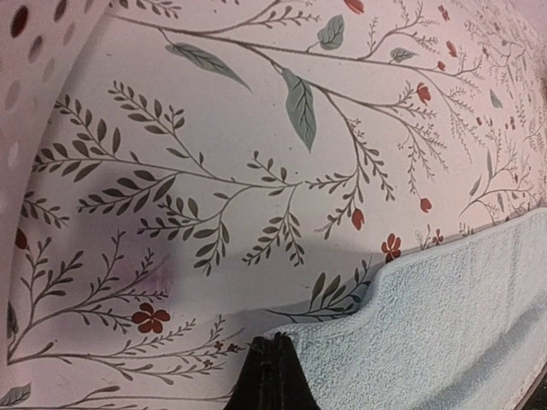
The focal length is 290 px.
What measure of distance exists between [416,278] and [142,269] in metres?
0.148

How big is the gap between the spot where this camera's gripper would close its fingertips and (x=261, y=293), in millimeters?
32

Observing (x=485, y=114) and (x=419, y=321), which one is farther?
(x=485, y=114)

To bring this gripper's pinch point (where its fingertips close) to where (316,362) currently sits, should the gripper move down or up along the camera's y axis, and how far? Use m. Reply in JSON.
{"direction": "down", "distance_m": 0.031}

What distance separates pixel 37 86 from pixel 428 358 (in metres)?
0.258

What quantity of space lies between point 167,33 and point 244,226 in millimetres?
92

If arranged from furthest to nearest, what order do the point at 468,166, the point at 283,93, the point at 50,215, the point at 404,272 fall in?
the point at 468,166, the point at 404,272, the point at 283,93, the point at 50,215

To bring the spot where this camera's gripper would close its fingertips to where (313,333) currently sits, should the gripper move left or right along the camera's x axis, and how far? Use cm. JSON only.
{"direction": "right", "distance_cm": 2.0}

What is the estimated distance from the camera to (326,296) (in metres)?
0.136

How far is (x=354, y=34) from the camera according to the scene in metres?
0.146

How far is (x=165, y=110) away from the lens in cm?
10.8

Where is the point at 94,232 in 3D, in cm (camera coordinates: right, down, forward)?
(-6.8, 1.2, 9.8)

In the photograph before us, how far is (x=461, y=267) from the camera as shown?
0.176 meters

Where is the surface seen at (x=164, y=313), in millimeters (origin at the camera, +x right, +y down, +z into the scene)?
(-43, 46, 108)

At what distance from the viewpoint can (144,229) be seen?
0.105m

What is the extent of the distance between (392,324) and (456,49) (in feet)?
0.734

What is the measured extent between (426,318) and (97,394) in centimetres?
19.3

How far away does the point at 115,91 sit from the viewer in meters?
0.100

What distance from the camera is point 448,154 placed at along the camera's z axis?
0.577ft

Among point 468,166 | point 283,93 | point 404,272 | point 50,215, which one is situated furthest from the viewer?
point 468,166

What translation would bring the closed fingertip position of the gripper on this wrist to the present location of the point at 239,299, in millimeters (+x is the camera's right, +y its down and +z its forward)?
(-14, -10, 26)

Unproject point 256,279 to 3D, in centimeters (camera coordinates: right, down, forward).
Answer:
(-0.6, 3.4, 12.3)

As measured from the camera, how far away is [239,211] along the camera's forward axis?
120 mm

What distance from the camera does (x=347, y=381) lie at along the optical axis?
0.142 metres

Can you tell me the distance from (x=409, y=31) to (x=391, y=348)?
0.696 ft

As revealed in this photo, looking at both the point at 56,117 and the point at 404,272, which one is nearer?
the point at 56,117
